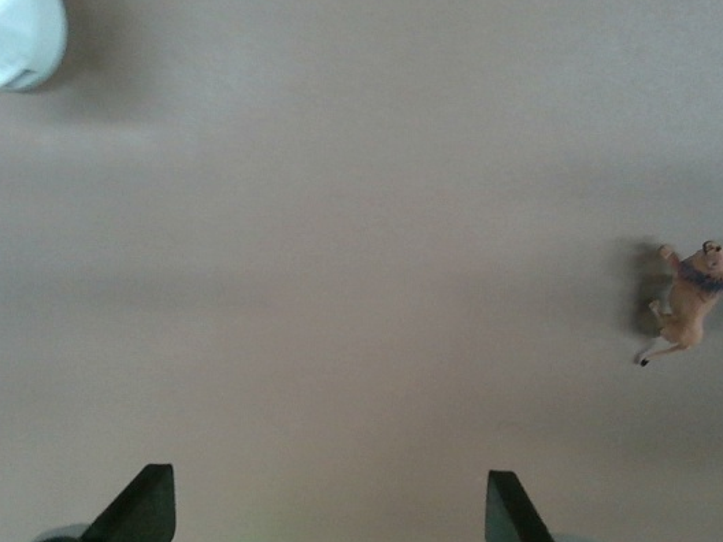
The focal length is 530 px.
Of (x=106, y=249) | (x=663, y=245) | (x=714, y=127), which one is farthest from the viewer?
(x=106, y=249)

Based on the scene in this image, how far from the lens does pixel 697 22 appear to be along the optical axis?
1.331 ft

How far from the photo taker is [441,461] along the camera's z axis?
1.742 ft

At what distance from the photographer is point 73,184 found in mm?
481

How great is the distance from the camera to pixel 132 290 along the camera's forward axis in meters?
0.51

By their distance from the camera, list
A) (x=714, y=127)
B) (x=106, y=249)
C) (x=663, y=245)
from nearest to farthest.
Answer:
1. (x=714, y=127)
2. (x=663, y=245)
3. (x=106, y=249)

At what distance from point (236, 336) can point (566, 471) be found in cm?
35.7

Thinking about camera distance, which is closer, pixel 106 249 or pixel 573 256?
pixel 573 256

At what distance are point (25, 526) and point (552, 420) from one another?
60.8 centimetres

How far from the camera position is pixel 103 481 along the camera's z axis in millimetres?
574

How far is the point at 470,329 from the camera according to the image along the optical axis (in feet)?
1.60

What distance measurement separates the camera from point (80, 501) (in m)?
0.58

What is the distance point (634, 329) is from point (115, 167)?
19.19 inches

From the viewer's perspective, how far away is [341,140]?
45.1cm

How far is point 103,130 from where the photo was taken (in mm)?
465

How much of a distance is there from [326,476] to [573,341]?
285 millimetres

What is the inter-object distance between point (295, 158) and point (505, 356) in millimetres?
263

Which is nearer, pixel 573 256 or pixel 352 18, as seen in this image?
pixel 352 18

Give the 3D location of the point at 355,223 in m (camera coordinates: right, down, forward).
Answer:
(-0.005, -0.041, 0.470)

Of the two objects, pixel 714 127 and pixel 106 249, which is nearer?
pixel 714 127

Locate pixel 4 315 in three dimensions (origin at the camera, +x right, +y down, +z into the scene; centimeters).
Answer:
(-35.5, 4.4, 52.5)

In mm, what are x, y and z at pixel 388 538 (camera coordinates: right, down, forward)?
(29, 294, 565)

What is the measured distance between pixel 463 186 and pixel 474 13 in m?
0.13
